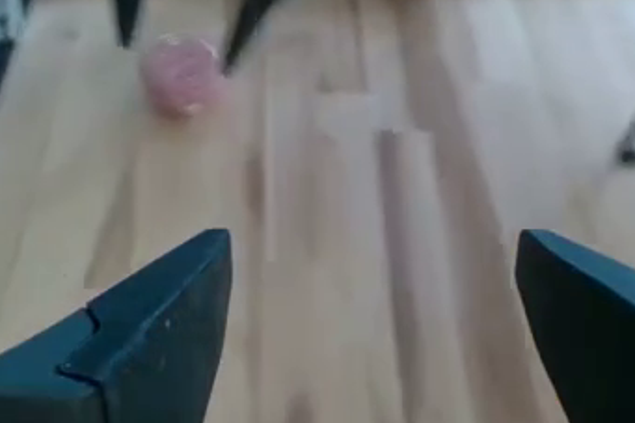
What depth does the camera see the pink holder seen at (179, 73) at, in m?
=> 0.478 meters from the camera.
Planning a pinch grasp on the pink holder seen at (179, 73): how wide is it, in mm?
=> 63 millimeters
